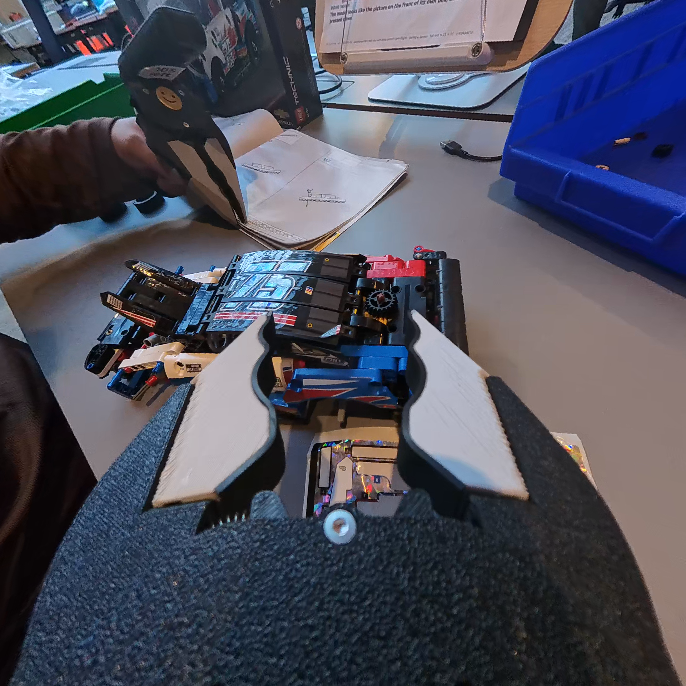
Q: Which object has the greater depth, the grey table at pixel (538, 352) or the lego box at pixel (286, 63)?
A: Looks like the lego box.
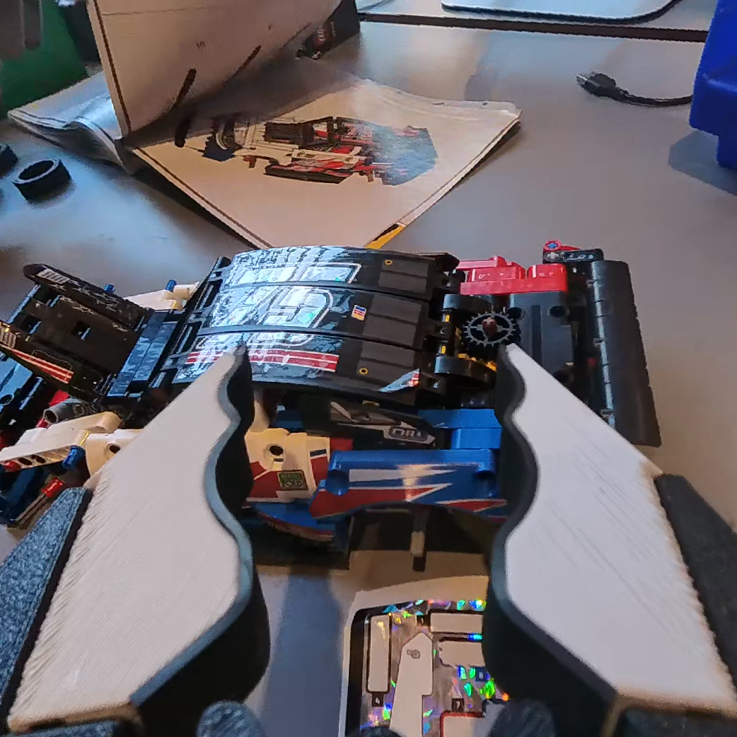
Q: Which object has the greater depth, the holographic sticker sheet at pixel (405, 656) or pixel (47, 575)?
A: Looks like the holographic sticker sheet at pixel (405, 656).
